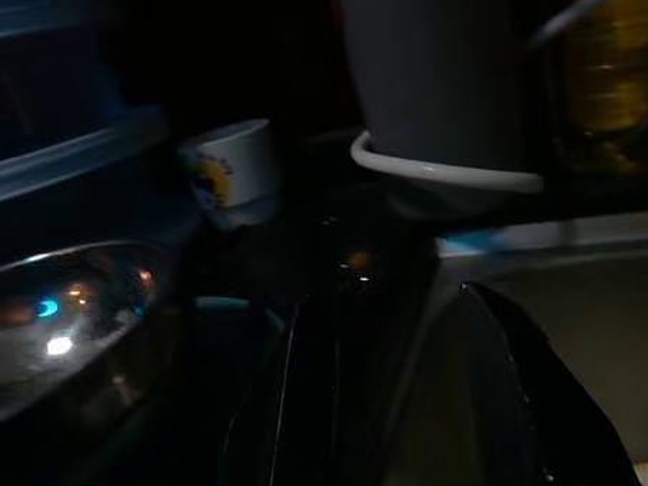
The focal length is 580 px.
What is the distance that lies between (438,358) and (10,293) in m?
0.225

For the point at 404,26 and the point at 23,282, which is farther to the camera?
the point at 404,26

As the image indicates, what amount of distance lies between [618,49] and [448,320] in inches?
8.46

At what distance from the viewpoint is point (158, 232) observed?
1.576 ft

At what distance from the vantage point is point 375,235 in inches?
16.08

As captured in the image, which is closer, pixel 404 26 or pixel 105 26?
pixel 404 26

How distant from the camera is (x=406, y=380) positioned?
0.298 meters

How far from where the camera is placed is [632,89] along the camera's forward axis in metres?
0.377

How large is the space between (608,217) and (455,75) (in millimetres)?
137

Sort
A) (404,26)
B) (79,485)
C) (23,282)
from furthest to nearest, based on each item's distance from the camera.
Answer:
(404,26), (23,282), (79,485)

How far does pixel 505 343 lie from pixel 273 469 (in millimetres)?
38

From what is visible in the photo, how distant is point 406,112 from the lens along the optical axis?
375mm

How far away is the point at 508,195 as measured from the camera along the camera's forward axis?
0.375 metres

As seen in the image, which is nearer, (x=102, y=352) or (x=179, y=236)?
(x=102, y=352)

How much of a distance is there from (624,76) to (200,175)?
0.330 metres

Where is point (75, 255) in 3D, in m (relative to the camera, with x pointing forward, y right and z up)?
(0.279, -0.118, -0.005)

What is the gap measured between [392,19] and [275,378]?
319 mm

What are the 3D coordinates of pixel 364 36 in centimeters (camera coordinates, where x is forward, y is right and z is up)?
(36.8, 2.6, 13.5)

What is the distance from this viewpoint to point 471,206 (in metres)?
0.380

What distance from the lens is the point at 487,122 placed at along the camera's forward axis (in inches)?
14.45

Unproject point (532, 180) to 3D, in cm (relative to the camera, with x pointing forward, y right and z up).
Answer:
(35.3, 13.1, 3.9)

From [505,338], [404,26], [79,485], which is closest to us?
[505,338]

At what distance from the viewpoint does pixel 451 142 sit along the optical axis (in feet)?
1.220
